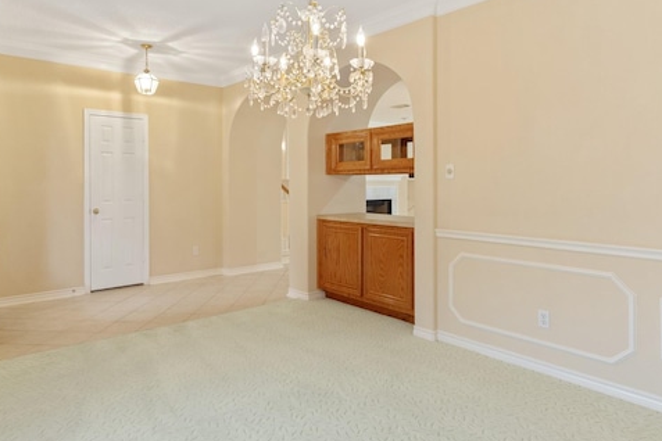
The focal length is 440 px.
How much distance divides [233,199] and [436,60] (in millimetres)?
3612

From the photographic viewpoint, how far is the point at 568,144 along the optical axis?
2.97 m

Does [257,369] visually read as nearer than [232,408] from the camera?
No

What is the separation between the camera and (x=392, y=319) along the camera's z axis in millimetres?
4290

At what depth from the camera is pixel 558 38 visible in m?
2.99

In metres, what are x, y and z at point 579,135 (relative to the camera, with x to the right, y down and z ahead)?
(1.57, -0.54, 2.92)

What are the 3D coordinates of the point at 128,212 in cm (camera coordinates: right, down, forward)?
(-255, -10, 538)

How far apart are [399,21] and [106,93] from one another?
11.6ft

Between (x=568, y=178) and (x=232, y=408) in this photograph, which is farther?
(x=568, y=178)

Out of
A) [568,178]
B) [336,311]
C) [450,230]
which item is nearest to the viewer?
[568,178]

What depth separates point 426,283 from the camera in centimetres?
377

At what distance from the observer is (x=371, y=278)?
14.4ft

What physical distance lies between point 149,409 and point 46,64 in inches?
163

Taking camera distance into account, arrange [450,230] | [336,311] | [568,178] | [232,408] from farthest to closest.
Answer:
[336,311]
[450,230]
[568,178]
[232,408]

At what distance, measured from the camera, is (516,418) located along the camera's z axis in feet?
8.26

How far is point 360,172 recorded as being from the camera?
465 centimetres

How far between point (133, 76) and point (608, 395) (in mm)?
5617

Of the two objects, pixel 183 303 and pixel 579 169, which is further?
pixel 183 303

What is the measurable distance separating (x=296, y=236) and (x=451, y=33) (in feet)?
8.51

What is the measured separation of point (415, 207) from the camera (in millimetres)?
3855

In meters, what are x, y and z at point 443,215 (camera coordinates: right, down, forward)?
(0.91, -0.04, 3.68)

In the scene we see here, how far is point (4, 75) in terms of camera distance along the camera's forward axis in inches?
173

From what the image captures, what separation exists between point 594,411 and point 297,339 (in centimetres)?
207
